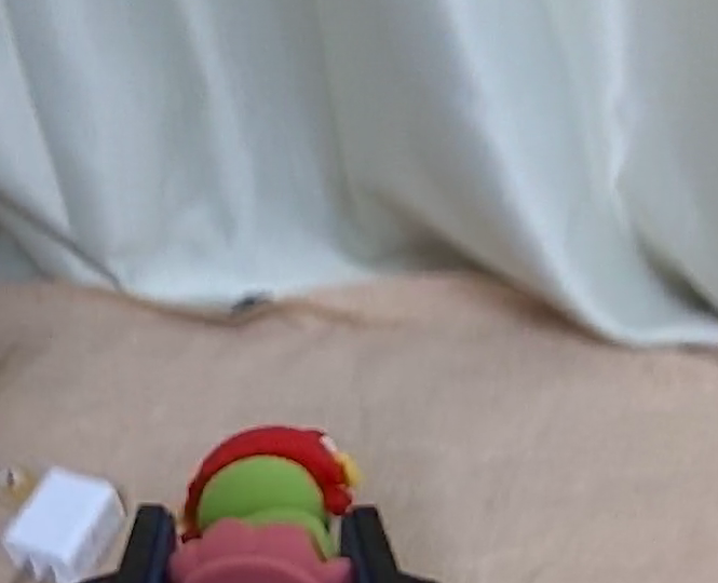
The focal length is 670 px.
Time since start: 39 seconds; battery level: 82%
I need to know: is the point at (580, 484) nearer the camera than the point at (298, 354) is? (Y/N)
Y
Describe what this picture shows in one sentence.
A colourful red, green and pink item sits at the dark jaws of a gripper over a tan cloth-like surface, with a white blocky object to the left and pale draped fabric behind.
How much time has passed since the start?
39 seconds
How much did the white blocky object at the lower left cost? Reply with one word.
Unknown
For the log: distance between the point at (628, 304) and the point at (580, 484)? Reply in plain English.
They're about 11.8 cm apart.
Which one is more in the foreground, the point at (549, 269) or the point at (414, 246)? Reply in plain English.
Going with the point at (549, 269).
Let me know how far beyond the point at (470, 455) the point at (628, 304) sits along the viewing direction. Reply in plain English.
Depth difference is 5.2 cm.
